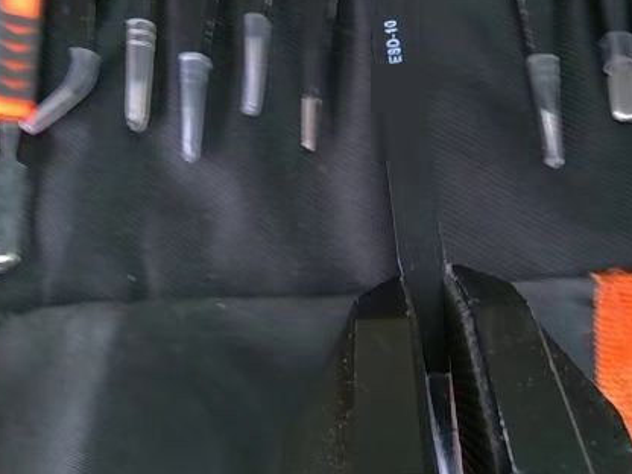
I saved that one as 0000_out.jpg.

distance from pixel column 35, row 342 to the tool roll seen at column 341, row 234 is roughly 0.07 meters
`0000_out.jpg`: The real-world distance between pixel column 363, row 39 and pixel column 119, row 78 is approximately 0.06 meters.
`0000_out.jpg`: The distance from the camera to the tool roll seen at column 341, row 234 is 0.13 meters.
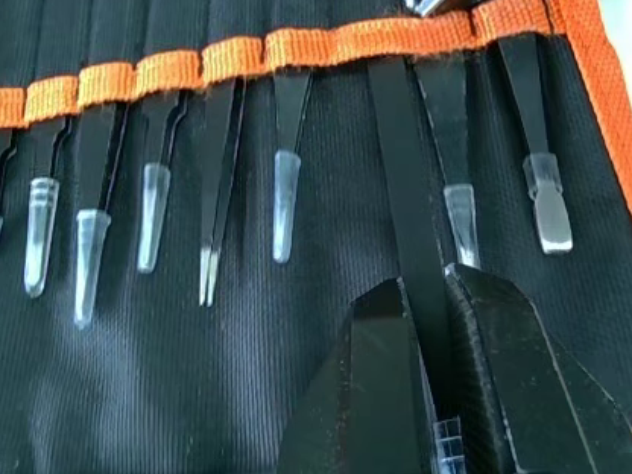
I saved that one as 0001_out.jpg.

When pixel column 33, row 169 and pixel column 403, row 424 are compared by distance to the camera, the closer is pixel column 403, row 424.
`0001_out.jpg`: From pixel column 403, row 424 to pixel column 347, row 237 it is 0.06 meters.
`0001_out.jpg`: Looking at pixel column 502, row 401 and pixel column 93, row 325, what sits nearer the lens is pixel column 502, row 401.
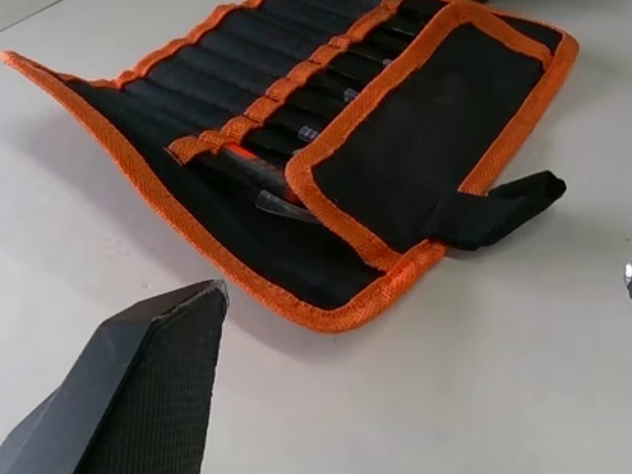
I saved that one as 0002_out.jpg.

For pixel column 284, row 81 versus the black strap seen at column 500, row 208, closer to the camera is the black strap seen at column 500, row 208.
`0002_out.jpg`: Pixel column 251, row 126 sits 0.23 meters from the camera.
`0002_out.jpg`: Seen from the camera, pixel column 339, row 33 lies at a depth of 0.27 meters.
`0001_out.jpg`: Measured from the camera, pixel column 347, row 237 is 0.12 meters away.
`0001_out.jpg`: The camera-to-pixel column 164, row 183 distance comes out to 0.13 meters.
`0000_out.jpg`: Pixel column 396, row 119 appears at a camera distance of 0.13 meters.
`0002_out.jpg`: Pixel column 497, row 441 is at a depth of 0.15 meters.
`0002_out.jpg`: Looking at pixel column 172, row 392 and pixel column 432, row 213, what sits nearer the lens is pixel column 172, row 392.
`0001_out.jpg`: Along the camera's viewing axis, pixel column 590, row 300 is 0.11 meters out.
